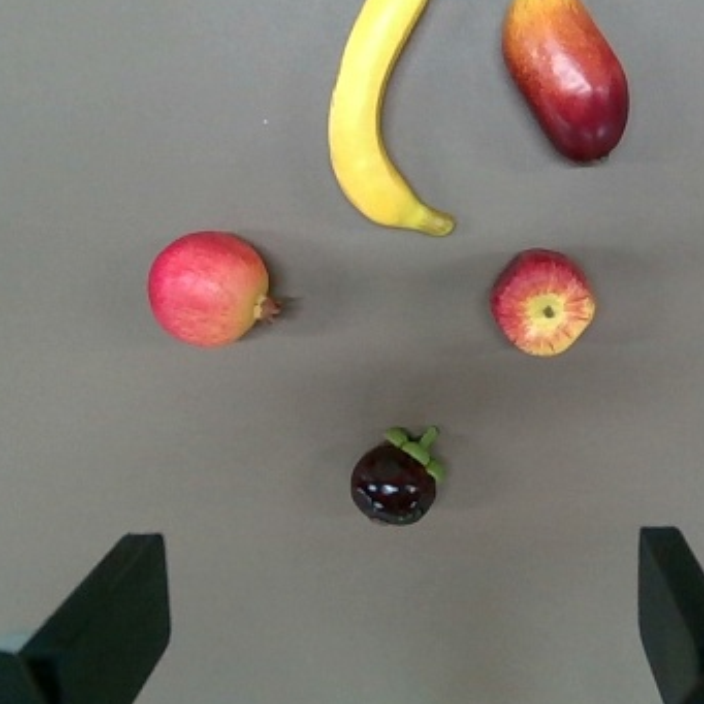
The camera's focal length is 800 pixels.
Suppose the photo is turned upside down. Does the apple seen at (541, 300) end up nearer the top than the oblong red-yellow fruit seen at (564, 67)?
yes
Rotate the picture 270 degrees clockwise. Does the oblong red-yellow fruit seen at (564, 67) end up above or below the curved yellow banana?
above
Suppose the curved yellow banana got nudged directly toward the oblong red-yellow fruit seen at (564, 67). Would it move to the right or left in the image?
right
